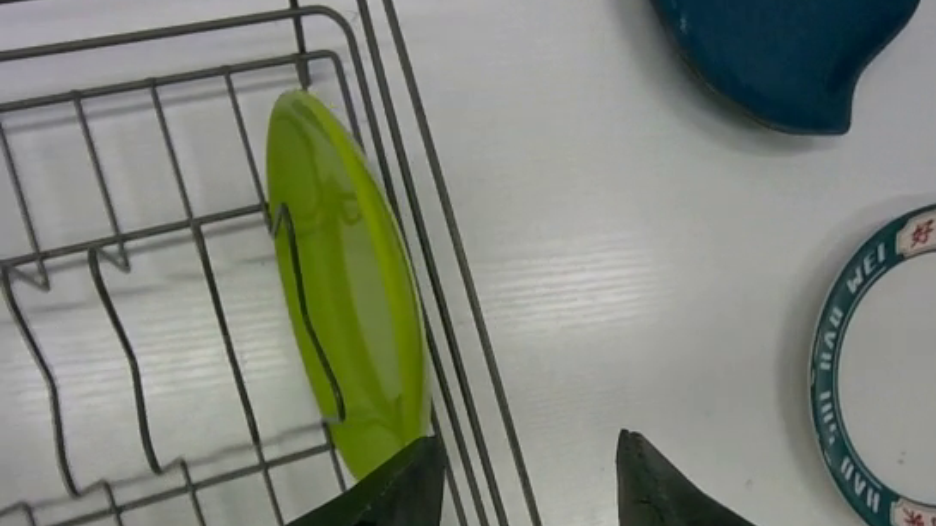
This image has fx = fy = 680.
Is the green plate seen at (x=375, y=382) positioned left of the gripper? Return a boolean.
True
Seen from the wrist camera, is moving the green plate seen at (x=375, y=382) toward the dark blue plate seen at (x=780, y=24) a move to the right or to the left?
right
Imagine the robot picked up the dark blue plate seen at (x=780, y=24) and placed it at the green plate seen at (x=375, y=382). Would it have moved the object closer to the camera or farther from the camera?
closer
Judging by the image, which way, down or up, should the dark blue plate seen at (x=780, y=24) go to reach the green plate seen at (x=375, y=382)?
down
